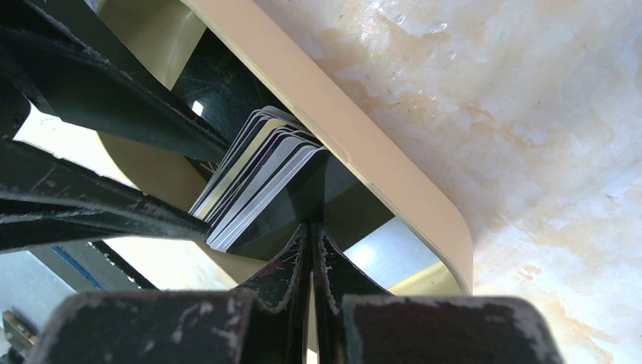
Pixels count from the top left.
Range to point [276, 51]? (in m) 0.128 m.
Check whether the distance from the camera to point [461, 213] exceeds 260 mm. Nope.
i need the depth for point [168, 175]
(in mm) 180 mm.
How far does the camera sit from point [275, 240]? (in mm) 164 mm.
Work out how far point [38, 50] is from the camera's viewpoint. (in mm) 94 mm.
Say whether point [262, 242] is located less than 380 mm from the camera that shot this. Yep.
